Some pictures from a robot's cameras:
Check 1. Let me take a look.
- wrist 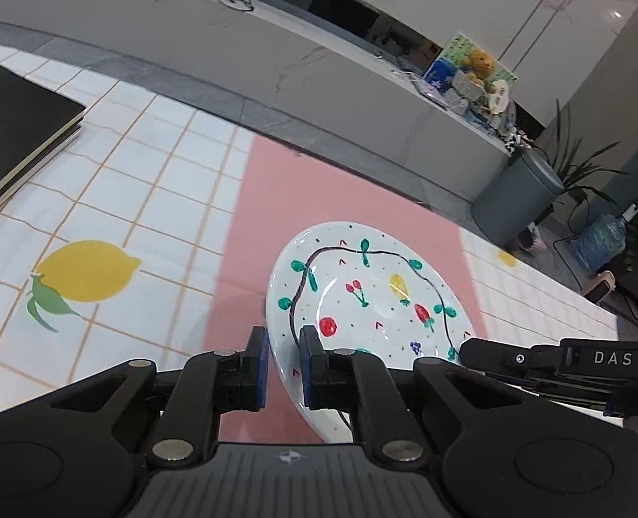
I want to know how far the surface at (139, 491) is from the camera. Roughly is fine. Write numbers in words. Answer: five centimetres
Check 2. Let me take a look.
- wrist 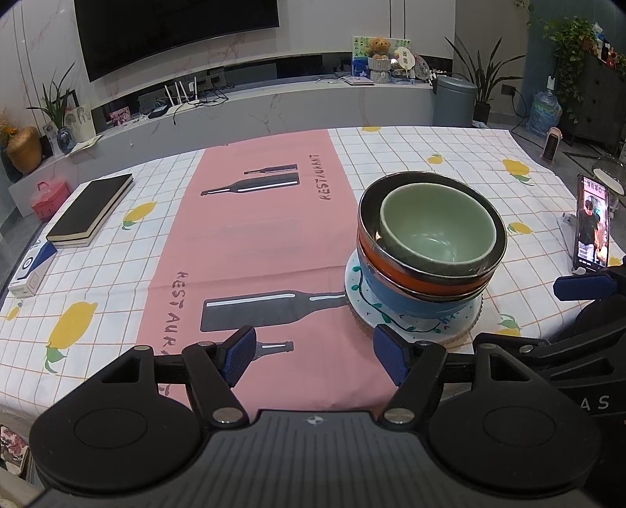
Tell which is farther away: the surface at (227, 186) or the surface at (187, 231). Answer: the surface at (227, 186)
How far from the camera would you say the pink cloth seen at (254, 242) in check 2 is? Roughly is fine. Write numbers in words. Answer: thirty-nine centimetres
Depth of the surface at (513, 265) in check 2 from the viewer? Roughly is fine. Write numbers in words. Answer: thirty-three centimetres
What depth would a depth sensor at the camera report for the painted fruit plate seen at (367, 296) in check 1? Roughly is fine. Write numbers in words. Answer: twenty-two centimetres
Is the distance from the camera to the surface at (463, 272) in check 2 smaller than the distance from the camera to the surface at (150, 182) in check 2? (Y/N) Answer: Y
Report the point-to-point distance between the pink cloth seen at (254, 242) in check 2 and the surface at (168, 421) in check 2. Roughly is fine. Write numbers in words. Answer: thirty-four centimetres
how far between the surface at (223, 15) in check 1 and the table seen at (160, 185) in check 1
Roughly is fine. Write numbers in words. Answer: one hundred nine centimetres
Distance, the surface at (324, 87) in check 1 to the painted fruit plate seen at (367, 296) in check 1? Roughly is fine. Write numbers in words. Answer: one hundred twenty-seven centimetres
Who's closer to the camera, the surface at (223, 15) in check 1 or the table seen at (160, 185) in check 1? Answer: the table seen at (160, 185) in check 1
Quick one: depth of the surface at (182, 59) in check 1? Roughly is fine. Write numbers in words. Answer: one hundred eighteen centimetres
